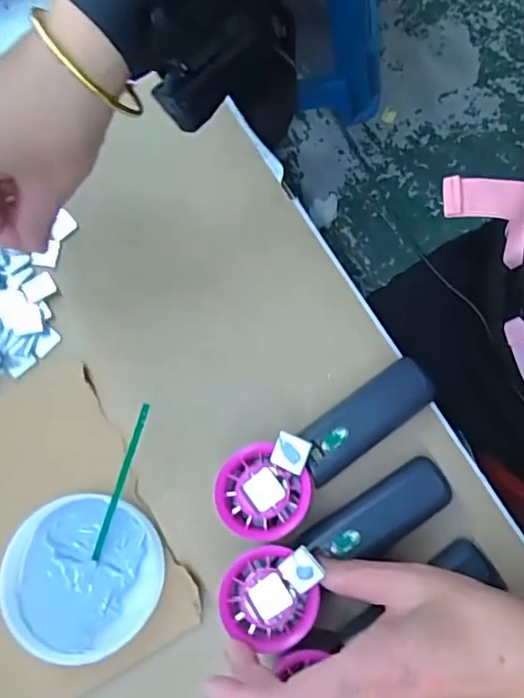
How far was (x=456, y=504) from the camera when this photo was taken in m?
0.367

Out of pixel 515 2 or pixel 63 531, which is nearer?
pixel 63 531

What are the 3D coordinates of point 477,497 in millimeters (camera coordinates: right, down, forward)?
(153, 104, 365)

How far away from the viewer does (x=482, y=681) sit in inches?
9.58

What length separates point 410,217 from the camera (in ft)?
3.830

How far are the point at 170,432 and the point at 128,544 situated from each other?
0.080 meters

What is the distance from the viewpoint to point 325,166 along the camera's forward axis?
1.240 m

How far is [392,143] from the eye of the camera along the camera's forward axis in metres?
1.228

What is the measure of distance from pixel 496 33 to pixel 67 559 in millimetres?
1387

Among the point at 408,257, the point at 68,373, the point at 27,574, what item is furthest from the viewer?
the point at 408,257

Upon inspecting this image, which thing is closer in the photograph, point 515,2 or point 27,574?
point 27,574

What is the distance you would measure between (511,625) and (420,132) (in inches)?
46.35

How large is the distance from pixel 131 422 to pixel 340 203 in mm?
930

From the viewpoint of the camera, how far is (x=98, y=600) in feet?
1.256

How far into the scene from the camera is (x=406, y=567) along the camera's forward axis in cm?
28.9

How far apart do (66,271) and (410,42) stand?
1.162 m

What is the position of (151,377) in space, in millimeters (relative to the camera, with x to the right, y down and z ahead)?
(-76, 22, 432)

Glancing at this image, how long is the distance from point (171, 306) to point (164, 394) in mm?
73

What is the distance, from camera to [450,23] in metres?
1.264

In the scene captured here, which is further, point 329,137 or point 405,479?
point 329,137

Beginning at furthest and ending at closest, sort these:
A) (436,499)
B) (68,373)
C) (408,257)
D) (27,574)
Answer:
1. (408,257)
2. (68,373)
3. (27,574)
4. (436,499)

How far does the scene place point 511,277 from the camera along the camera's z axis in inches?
15.32

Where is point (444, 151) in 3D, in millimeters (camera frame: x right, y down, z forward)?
(421, -444, 1199)
